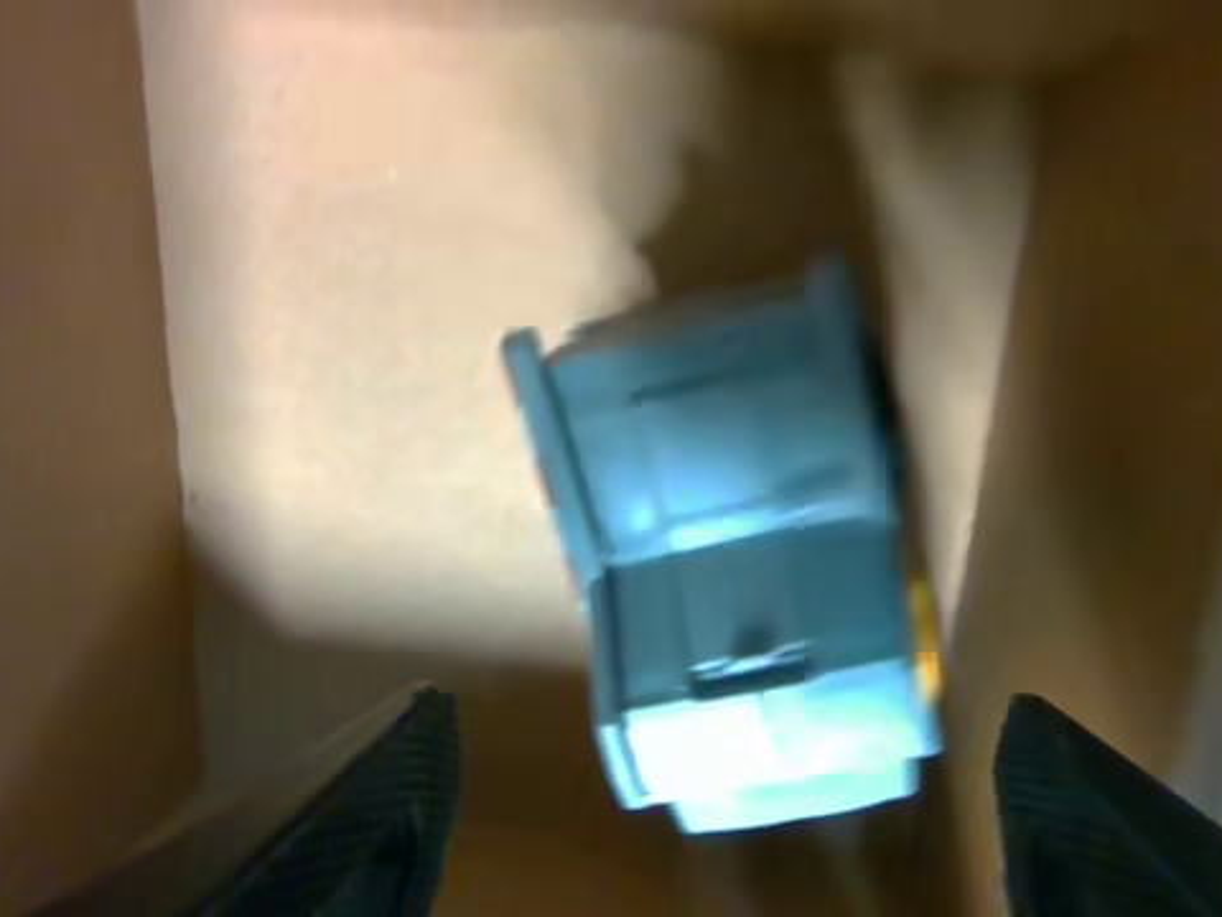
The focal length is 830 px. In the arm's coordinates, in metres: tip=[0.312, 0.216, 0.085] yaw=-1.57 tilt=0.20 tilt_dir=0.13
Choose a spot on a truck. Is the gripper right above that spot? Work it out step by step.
Truck: pixel (724, 551)
Where the gripper would land: (718, 682)
Offset right in the image ≈ 0.000 m
Offset up in the image ≈ 0.015 m
Image right, in the arm's axes = (cos(yaw), sin(yaw)) = (cos(-1.57), sin(-1.57)) = (0.001, -1.000)
Image up, in the arm's axes = (-sin(yaw), cos(yaw)) = (1.000, 0.001)
Move = offset right * image right + offset up * image up = 0.000 * (0.001, -1.000) + 0.015 * (1.000, 0.001) = (0.015, 0.000) m
Target = tip + move = (0.312, 0.216) + (0.015, 0.000) = (0.327, 0.216) m
Distance to move = sqrt(0.015^2 + 0.000^2) = 0.015 m
Lined up (within 0.02 m)? 0.015 < 0.02, so yes
